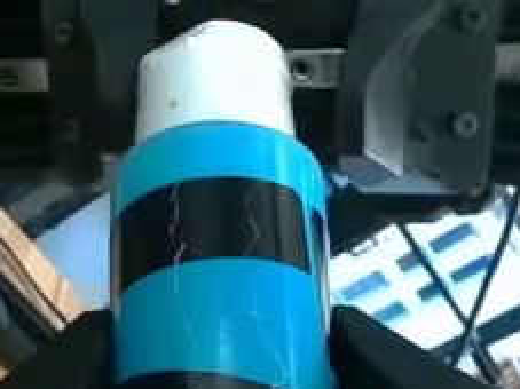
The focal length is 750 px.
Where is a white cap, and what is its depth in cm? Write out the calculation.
Location: (214, 76)
Edge pixels: (137, 84), (290, 75)
Size in the image = √((290 − 137)² + (84 − 75)²) = 153 px
Real size ≈ 2.4 cm
Distance = focal length × real size ÷ size in the image = 750 × 2.4 ÷ 153 = 11.8 cm
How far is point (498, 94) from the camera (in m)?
0.187
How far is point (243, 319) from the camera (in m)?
0.090
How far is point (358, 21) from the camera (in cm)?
15.0
